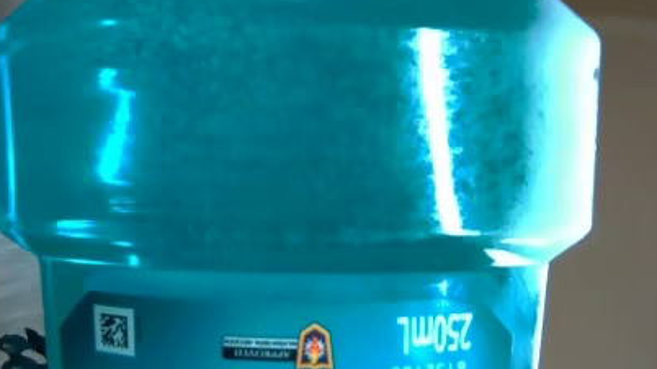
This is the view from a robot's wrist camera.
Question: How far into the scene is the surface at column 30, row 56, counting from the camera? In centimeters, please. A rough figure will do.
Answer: 6 centimeters

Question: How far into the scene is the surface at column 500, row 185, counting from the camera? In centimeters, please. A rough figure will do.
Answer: 6 centimeters

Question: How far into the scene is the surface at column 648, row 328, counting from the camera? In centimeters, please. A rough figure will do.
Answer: 61 centimeters

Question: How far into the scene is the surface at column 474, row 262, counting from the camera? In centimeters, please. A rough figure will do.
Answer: 6 centimeters

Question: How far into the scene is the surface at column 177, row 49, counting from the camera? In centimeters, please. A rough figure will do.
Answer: 6 centimeters

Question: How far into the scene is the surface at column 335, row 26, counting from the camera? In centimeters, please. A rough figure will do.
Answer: 6 centimeters

